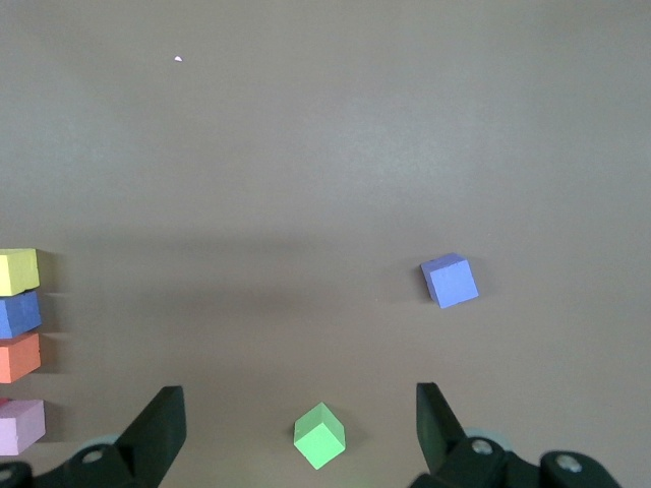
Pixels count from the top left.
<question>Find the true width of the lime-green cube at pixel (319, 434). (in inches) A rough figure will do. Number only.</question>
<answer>3</answer>
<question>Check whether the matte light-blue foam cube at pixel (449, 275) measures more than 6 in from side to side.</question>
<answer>nope</answer>
